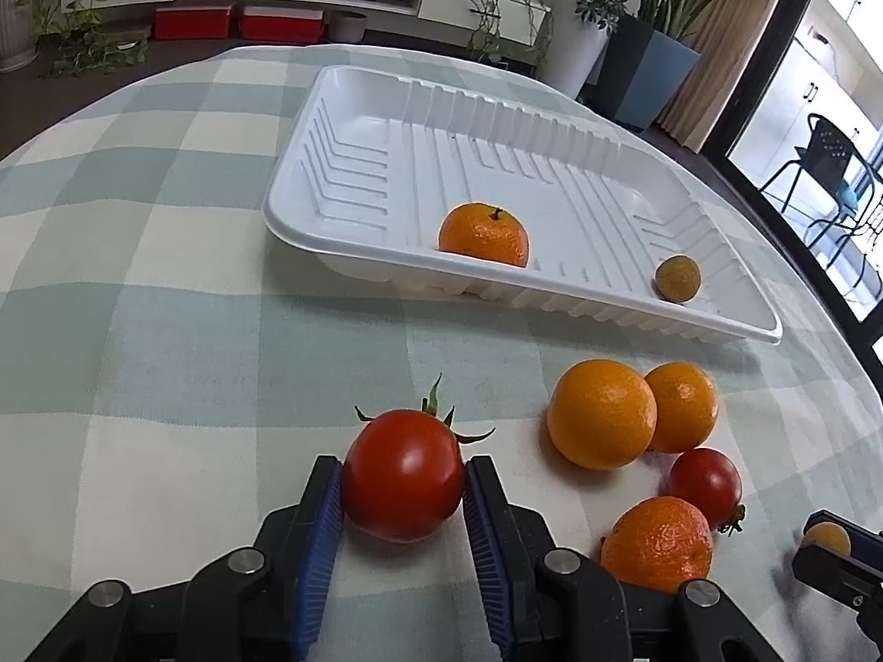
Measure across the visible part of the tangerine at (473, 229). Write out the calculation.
Actual size ~ 3.7 cm
Edges: (443, 223), (528, 240)
Size in the image = sqrt((528 - 443)**2 + (240 - 223)**2) = 87 px
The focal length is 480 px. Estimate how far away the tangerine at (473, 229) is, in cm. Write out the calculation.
Distance from the camera = focal length * actual size / size in the image = 480 * 3.7 / 87 = 20.4 cm
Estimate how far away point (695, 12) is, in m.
1.484
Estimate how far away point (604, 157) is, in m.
0.327
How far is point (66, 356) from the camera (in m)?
0.140
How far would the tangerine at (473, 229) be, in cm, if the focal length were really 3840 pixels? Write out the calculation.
Distance from the camera = focal length * actual size / size in the image = 3840 * 3.7 / 87 = 163.3 cm
